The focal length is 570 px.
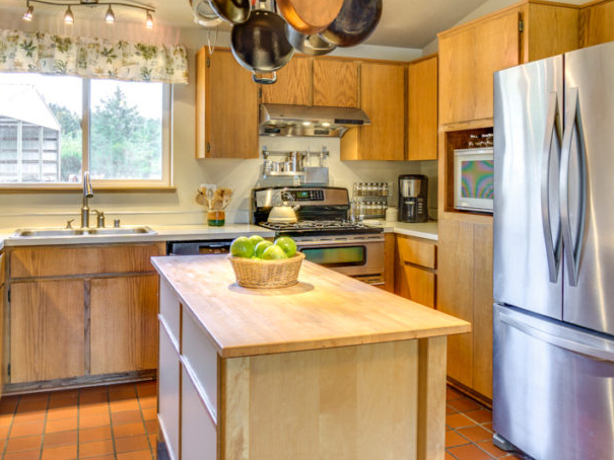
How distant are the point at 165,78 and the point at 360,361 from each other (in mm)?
3039

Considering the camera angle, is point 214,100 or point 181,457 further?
point 214,100

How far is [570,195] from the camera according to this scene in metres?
2.30

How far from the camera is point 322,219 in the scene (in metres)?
4.48

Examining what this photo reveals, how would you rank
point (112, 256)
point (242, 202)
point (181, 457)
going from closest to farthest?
point (181, 457) → point (112, 256) → point (242, 202)

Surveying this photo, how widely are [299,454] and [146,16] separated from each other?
3281mm

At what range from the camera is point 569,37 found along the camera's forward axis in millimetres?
2988

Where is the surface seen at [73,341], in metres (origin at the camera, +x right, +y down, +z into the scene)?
(-1.38, 0.66, 3.44)

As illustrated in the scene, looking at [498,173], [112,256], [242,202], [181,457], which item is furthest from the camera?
[242,202]

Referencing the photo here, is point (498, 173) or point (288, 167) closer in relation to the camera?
point (498, 173)

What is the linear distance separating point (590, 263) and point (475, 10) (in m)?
2.55

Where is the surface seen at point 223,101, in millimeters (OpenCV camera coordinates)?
(-588, -907, 3980)

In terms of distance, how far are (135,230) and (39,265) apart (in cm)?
73

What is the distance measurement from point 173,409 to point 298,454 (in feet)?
2.95

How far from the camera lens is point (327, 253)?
3.94m

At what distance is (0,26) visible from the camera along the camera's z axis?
3.67 m

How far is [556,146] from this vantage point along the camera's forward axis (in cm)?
237

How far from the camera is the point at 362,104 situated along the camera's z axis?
4.40 m

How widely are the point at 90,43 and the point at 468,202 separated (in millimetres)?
2680

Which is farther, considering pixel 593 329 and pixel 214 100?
pixel 214 100

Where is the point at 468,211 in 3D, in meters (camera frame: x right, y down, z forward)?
(0.94, -0.11, 3.36)

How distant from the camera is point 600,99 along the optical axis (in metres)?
2.16

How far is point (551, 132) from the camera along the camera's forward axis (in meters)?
2.38
